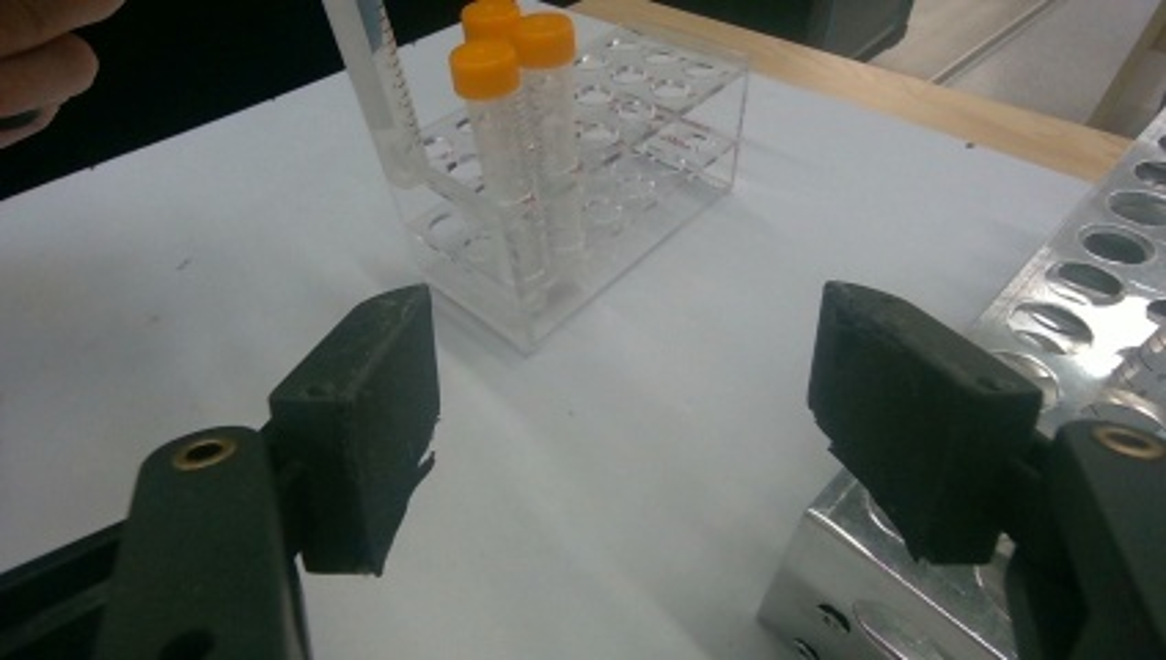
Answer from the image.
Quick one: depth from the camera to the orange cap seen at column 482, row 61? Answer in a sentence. The orange cap seen at column 482, row 61 lies at roughly 0.179 m from the camera.
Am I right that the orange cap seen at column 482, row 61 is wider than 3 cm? No
